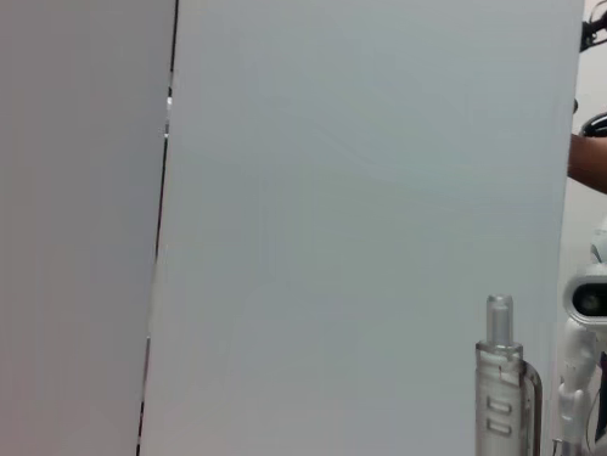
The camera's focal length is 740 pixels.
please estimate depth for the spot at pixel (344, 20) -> 73.8 centimeters
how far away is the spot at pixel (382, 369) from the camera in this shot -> 74.2 centimeters
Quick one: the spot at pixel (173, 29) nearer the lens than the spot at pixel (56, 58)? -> no
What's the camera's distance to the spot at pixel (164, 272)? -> 77.9 centimeters
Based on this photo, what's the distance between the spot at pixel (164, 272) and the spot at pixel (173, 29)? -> 25.1 centimeters
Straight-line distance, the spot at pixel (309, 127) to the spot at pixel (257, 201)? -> 9.2 centimeters
